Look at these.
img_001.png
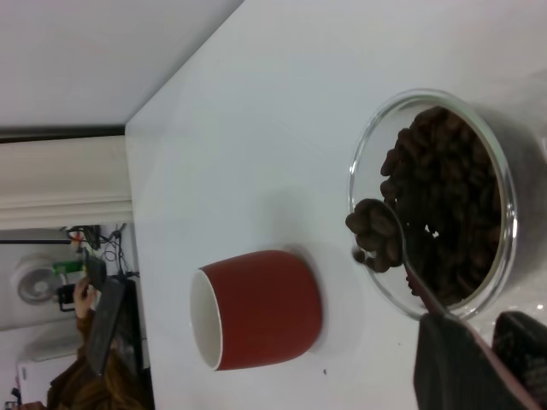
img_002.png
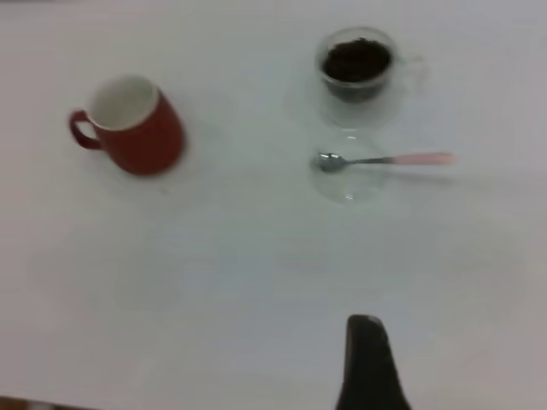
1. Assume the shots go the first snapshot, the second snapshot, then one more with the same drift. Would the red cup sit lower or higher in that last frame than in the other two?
higher
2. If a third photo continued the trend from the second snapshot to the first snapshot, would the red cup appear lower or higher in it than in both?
lower
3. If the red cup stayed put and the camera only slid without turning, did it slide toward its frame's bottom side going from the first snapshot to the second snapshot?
yes
